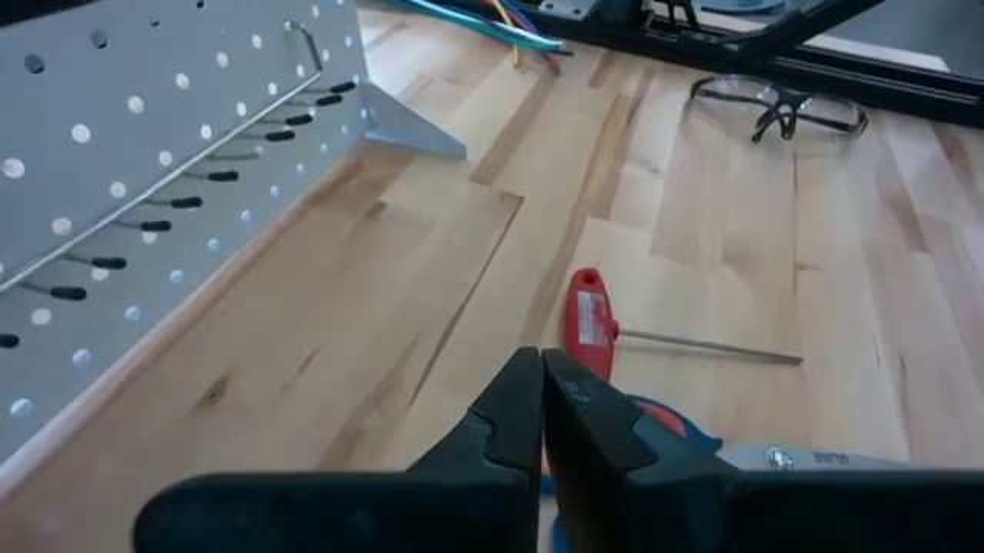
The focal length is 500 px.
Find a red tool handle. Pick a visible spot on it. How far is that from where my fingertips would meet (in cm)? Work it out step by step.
Where the fingertips would meet: pixel (542, 368), depth ≈ 11.0 cm
Red tool handle: pixel (589, 321), depth ≈ 24.8 cm
Ahead = object depth - fingertip depth = 24.8 - 11.0 = 13.8 cm
Right of the fingertips ≈ 3.6 cm
Down from the fingertips ≈ 0.1 cm
Total distance = √(ahead² + right² + down²) = √(13.8² + 3.6² + 0.1²) = 14.3 cm
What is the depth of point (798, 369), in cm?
25.6
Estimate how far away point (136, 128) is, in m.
0.210
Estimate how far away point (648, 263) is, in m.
0.302
